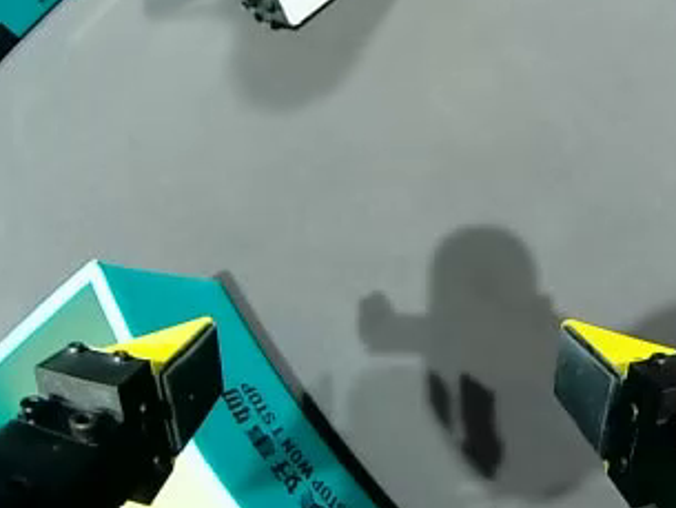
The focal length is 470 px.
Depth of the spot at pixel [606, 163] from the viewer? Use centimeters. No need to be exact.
about 29 cm
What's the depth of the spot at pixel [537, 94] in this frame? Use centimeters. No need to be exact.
about 31 cm
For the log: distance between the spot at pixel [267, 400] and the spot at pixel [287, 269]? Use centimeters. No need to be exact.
about 10 cm
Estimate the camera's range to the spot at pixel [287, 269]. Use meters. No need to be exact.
about 0.34 m
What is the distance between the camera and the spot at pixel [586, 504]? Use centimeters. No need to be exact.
about 28 cm
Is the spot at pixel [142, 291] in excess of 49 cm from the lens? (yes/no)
no
